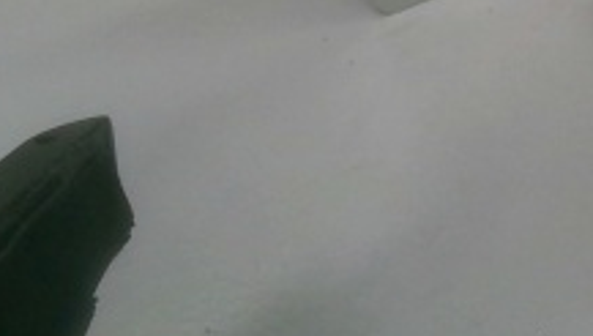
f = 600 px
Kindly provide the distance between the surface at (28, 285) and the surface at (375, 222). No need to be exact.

4 inches

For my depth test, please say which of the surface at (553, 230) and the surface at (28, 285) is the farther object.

The surface at (553, 230)

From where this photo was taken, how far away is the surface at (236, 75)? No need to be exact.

8 inches

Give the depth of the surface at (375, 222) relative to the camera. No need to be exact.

6 inches

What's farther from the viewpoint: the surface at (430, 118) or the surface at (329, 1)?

The surface at (329, 1)

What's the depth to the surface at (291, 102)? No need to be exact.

7 inches

